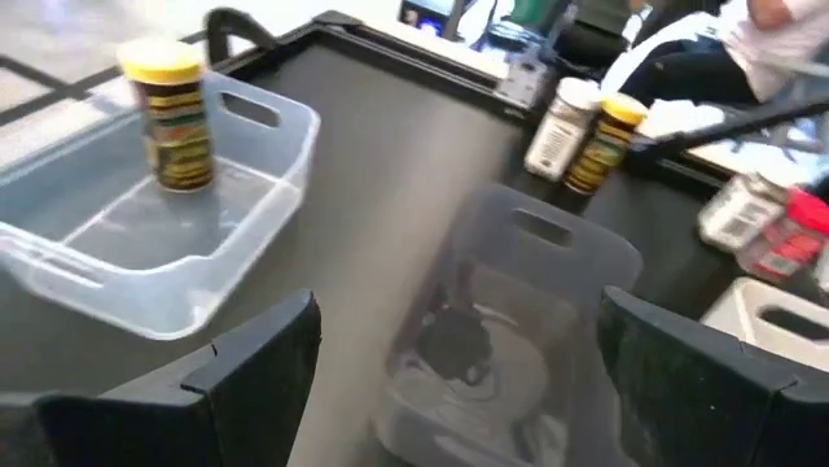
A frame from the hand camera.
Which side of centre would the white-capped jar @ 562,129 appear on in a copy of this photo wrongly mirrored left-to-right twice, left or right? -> right
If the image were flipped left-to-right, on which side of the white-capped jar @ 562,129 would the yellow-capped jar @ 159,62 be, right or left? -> right
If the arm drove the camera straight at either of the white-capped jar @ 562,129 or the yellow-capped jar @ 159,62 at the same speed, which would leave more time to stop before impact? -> the white-capped jar
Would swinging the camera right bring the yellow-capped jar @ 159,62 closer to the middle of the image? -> no
